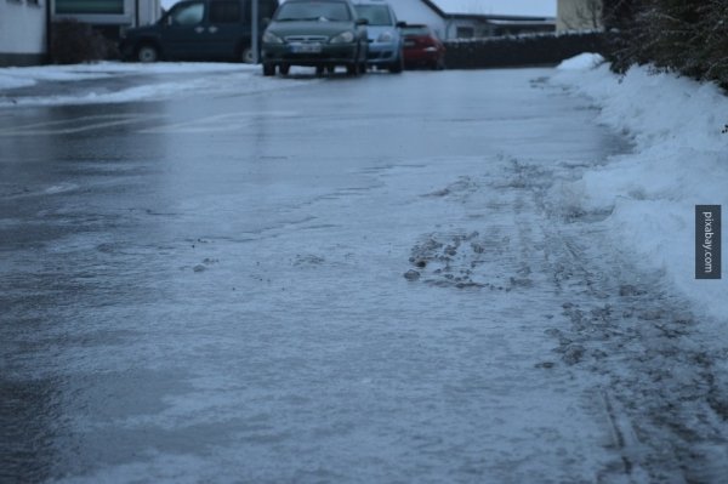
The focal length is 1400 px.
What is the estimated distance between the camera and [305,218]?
7301 millimetres

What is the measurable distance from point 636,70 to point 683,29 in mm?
4735

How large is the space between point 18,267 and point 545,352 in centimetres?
263

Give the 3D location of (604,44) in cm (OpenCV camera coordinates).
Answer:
(379, -311, 2206)

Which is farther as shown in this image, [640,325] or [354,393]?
[640,325]

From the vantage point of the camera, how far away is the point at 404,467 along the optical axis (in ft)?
10.6

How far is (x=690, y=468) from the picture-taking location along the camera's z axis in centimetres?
322

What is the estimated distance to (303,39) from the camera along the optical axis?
91.2ft

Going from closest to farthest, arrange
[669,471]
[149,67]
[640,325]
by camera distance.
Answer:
[669,471] < [640,325] < [149,67]

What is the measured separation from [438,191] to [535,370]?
4.21 meters

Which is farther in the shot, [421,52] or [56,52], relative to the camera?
[421,52]

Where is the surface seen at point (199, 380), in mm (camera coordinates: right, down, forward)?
(-477, 401, 4070)

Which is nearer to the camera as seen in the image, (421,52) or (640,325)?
(640,325)

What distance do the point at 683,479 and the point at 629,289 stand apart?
210 centimetres

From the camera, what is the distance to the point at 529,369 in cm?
414

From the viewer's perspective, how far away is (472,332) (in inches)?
183

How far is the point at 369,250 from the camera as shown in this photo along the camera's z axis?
626 centimetres

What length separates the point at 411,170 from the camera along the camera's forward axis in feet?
31.2

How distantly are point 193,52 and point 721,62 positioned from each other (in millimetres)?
31461

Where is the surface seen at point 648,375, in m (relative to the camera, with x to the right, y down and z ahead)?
(0.82, 0.38, 4.03)

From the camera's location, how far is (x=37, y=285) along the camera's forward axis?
5.59 meters

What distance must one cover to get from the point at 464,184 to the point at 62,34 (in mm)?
25428

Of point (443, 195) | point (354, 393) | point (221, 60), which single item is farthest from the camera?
point (221, 60)
